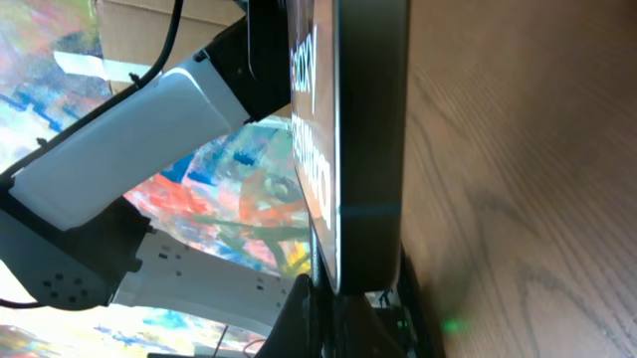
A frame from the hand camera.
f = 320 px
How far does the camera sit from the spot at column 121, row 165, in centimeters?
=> 25 cm.
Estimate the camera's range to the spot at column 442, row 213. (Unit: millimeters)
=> 407 mm.
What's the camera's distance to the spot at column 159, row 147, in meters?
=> 0.25 m.
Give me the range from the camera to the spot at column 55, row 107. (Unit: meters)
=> 0.81 m.
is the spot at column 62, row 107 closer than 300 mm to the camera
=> No.
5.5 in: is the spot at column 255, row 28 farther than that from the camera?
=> Yes.
